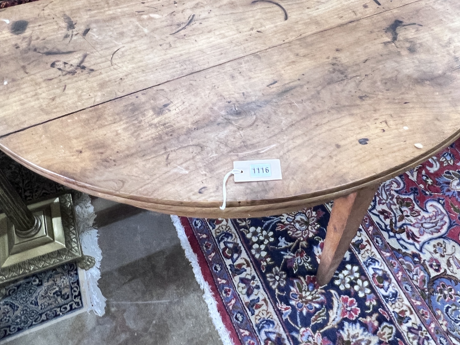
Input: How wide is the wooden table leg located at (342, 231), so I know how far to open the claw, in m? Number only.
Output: 0.056
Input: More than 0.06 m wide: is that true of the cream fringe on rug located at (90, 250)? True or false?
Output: false
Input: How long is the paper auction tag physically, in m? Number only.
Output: 0.067
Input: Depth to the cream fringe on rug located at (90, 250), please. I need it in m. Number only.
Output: 1.349
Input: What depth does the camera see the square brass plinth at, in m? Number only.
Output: 1.305
